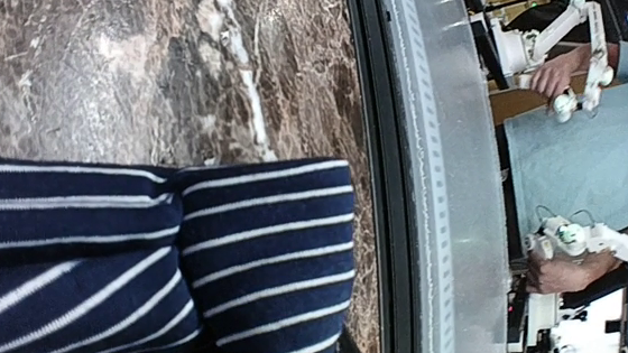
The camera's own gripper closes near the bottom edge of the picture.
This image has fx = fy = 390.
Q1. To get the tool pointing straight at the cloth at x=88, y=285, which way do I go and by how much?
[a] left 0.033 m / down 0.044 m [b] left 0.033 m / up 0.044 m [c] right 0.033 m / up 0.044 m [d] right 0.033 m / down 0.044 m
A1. b

